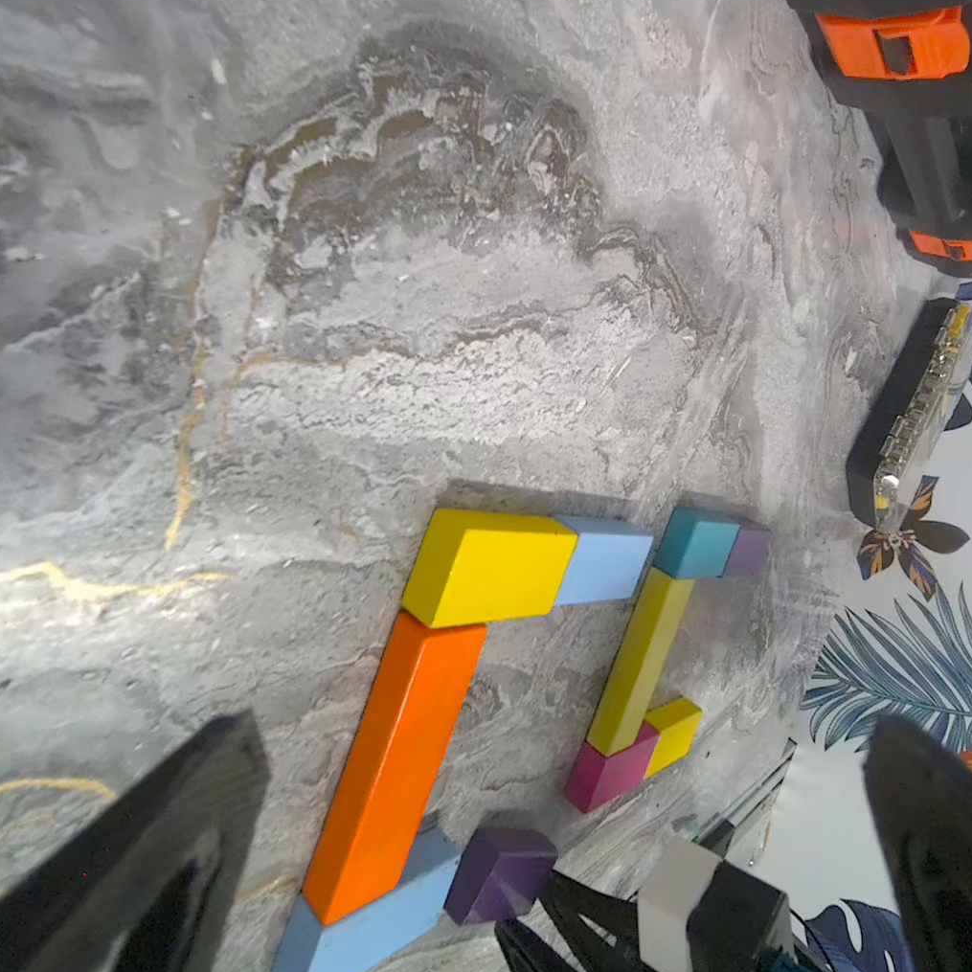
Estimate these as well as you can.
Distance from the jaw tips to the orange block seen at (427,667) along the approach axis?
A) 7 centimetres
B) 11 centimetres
A)
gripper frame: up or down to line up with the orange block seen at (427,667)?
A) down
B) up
A)
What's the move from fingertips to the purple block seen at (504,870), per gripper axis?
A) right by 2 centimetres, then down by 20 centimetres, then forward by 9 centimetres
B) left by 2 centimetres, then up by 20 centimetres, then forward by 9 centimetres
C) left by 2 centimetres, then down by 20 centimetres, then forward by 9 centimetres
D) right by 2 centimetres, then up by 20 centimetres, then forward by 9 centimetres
C)
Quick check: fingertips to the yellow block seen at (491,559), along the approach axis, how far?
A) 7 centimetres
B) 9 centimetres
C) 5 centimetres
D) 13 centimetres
B)
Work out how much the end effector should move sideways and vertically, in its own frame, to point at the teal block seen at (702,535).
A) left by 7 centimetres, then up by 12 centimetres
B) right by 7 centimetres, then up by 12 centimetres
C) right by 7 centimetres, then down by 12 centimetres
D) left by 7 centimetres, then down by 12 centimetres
C)
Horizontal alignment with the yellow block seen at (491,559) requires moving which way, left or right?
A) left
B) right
A)
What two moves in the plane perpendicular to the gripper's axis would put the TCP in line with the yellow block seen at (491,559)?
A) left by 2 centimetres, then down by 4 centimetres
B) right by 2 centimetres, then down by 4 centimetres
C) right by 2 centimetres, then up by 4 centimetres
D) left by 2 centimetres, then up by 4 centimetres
A)
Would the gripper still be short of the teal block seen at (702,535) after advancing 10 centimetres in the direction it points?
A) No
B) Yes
B)
